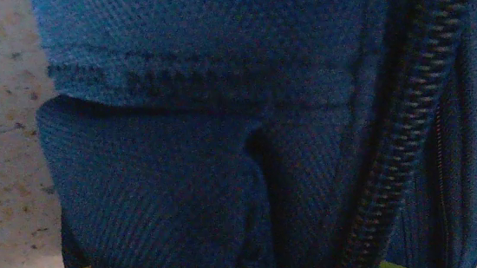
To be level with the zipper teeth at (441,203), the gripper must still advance 3.2 cm.
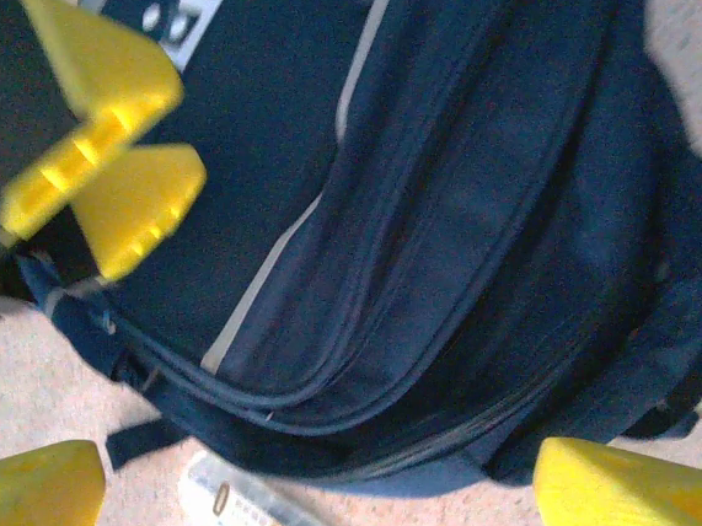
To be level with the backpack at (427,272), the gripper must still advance 10.4 cm.
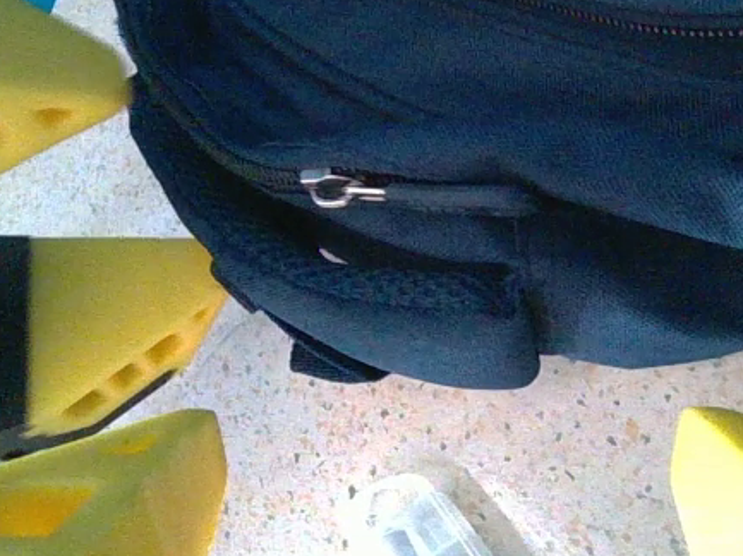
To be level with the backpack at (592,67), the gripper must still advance 4.8 cm.
